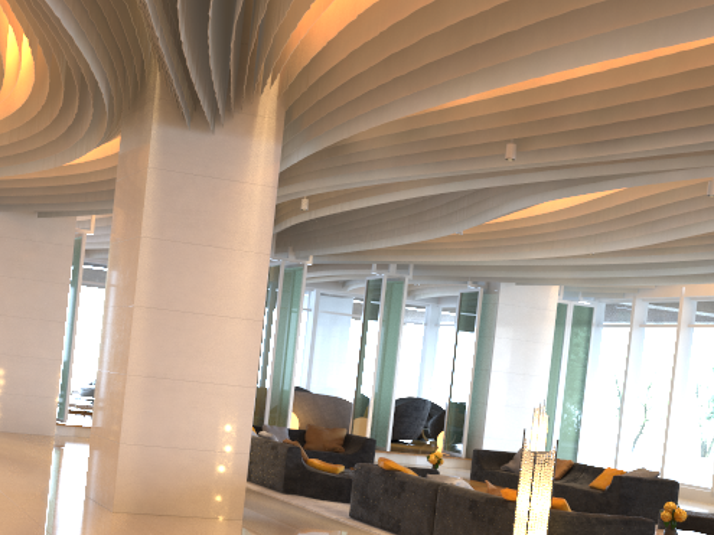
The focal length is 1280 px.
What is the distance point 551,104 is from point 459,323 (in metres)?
14.2

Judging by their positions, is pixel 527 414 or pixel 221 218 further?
pixel 527 414

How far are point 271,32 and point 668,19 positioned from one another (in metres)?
3.18

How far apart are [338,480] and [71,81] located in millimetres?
5238

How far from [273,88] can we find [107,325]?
2.75 m

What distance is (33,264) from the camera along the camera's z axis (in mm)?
20533

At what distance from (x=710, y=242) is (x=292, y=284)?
837 centimetres

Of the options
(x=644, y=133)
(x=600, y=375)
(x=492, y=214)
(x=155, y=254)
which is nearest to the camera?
(x=644, y=133)

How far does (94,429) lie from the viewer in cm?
1232

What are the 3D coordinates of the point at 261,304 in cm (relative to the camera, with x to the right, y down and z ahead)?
(-89, 35, 1194)

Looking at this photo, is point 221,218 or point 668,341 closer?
point 221,218

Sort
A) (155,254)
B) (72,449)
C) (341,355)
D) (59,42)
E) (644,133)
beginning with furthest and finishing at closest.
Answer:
(341,355)
(72,449)
(155,254)
(644,133)
(59,42)

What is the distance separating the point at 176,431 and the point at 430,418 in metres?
19.1

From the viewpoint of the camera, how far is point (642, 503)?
16033 mm

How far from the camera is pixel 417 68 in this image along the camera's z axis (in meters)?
9.74

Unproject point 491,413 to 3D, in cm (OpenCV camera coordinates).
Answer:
(248, 271, 2383)

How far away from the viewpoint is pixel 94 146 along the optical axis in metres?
13.1

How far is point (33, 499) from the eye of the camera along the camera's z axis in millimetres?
11552

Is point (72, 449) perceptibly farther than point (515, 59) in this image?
Yes

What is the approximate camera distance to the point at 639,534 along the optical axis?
980 centimetres

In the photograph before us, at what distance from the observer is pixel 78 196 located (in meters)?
18.6

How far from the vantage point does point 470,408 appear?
24.3 m

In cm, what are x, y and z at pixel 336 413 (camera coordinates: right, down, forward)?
(-40, 290, 2535)
